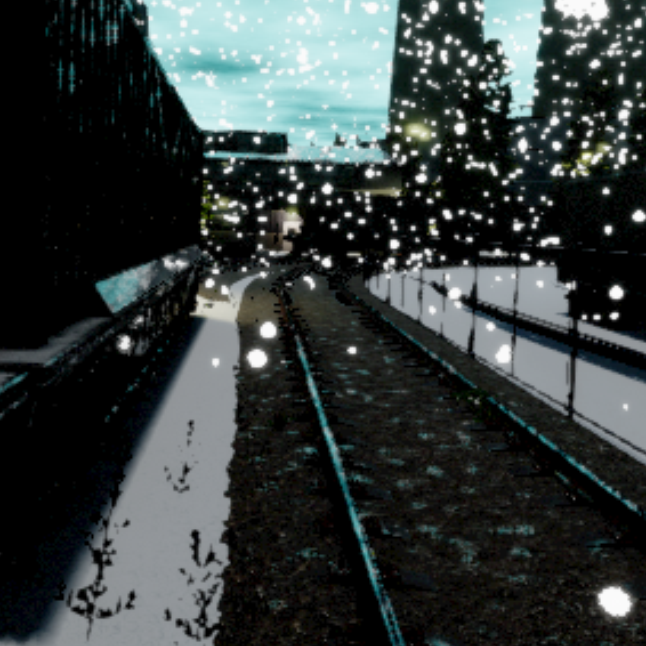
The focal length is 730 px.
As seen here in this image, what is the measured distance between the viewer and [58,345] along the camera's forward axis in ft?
13.2

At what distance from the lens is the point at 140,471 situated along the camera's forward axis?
624cm

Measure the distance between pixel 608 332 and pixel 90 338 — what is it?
1527cm

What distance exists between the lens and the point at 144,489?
5.86 metres

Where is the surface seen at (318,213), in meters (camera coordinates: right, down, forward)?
(-0.43, -6.87, 44.81)

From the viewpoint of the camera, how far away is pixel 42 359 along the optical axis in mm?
3621

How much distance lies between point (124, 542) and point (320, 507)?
62.1 inches

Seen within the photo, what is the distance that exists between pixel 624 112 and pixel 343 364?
8701 mm

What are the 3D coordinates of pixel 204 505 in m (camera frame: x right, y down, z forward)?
(-0.96, 1.42, 5.84)

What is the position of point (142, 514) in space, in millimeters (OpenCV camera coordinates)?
(-1345, 1391, 5405)

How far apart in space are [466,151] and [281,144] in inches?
714

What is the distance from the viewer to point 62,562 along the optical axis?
4.50m

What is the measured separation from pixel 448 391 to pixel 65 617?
7031mm

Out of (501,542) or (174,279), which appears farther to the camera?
(174,279)

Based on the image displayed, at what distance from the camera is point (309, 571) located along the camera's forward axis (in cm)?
477

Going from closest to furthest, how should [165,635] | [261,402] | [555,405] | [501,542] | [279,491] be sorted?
[165,635]
[501,542]
[279,491]
[261,402]
[555,405]

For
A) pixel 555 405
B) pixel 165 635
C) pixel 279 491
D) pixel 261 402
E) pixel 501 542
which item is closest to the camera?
pixel 165 635

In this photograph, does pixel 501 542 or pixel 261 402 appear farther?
pixel 261 402

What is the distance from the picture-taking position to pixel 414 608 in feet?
14.6

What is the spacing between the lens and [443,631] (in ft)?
13.9

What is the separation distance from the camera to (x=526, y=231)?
57.5m

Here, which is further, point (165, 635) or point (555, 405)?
point (555, 405)

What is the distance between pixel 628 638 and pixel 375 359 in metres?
8.17
